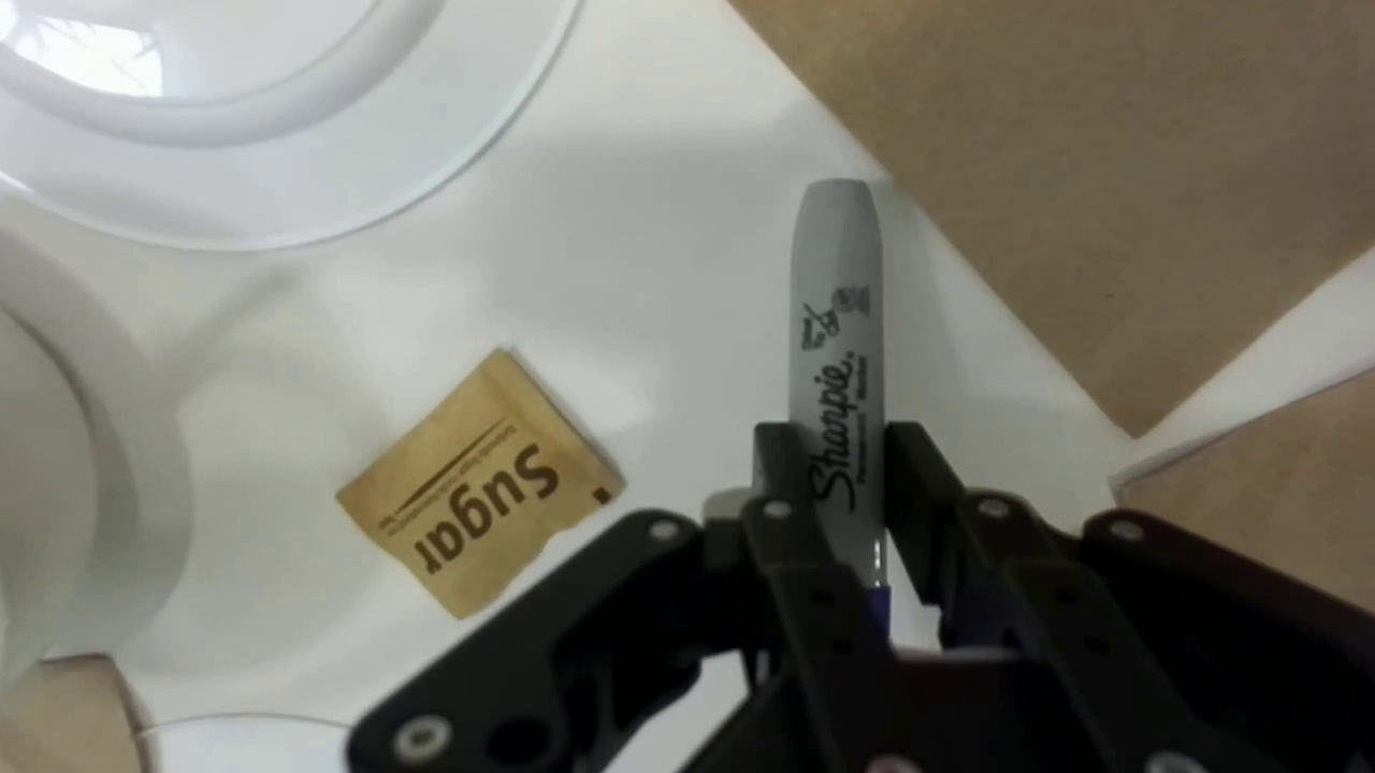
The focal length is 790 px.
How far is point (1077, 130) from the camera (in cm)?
17.4
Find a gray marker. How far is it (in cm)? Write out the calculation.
Position in the image: (838, 243)
Endpoints: (789, 384), (883, 383)
Span in the image = √((883 - 789)² + (384 - 383)²) = 94 px
Real span ≈ 1.9 cm
Depth = focal length × real span / span in the image = 790 × 1.9 / 94 = 16.0 cm
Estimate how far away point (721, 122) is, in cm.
17.6
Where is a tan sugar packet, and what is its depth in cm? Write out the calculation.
Position in the image: (494, 476)
Endpoints: (420, 423), (536, 555)
Span in the image = √((536 - 420)² + (555 - 423)²) = 176 px
Real span ≈ 4.5 cm
Depth = focal length × real span / span in the image = 790 × 4.5 / 176 = 20.2 cm
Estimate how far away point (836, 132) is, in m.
0.18
